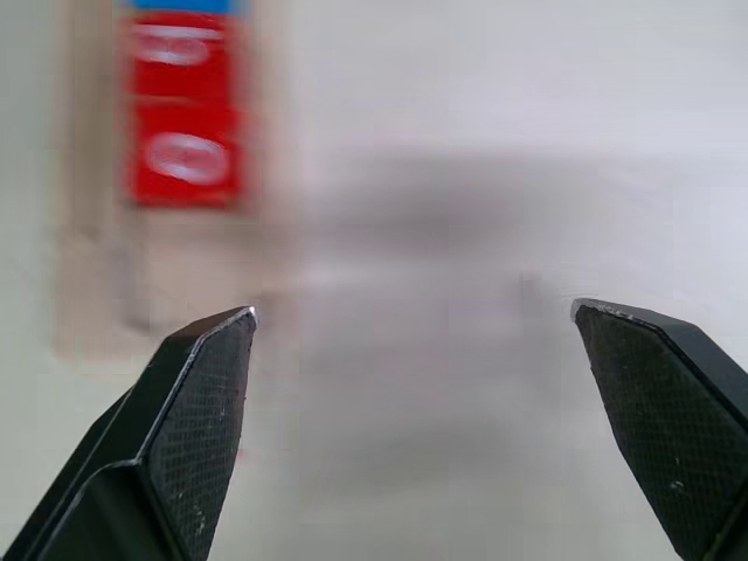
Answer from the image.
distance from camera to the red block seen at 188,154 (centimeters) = 12.7
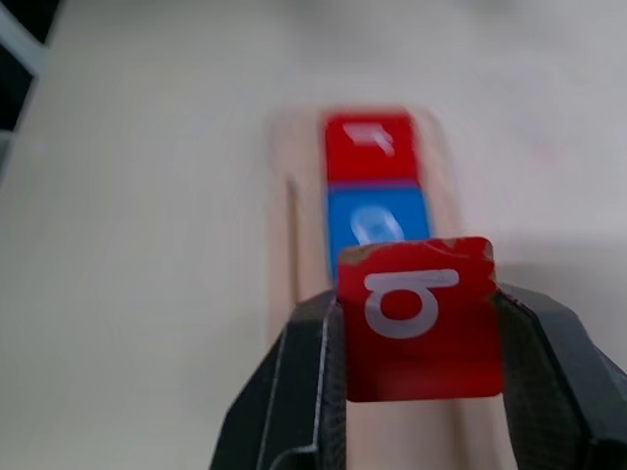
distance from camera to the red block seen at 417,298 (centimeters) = 9.4
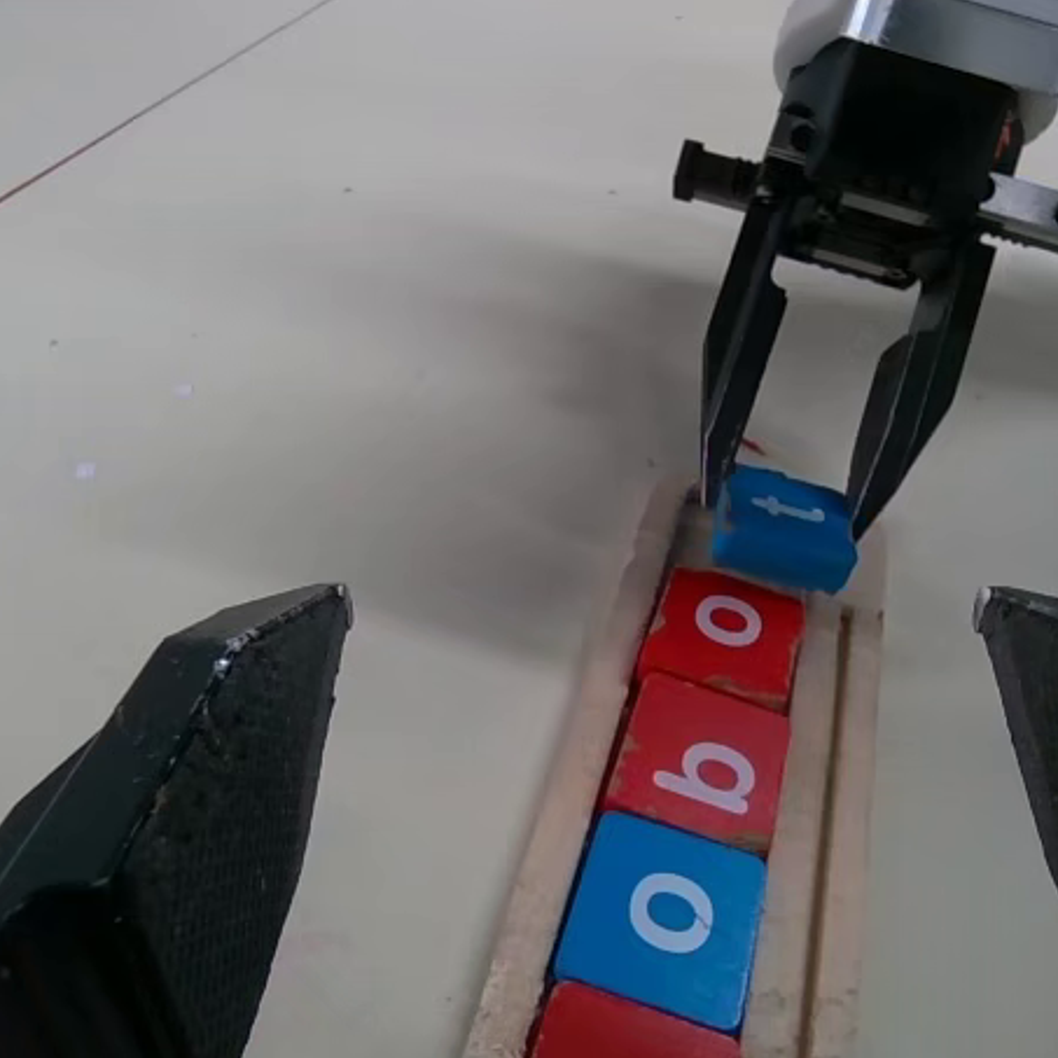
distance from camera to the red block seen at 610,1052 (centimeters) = 13.0
